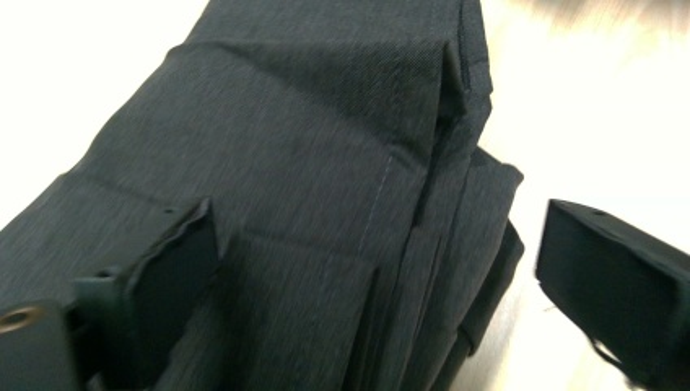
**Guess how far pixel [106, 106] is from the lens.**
18.6 centimetres

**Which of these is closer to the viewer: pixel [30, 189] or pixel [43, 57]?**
pixel [30, 189]

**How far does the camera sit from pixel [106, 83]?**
19.2 centimetres

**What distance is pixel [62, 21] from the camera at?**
21.2 centimetres

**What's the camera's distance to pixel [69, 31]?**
20.8 centimetres

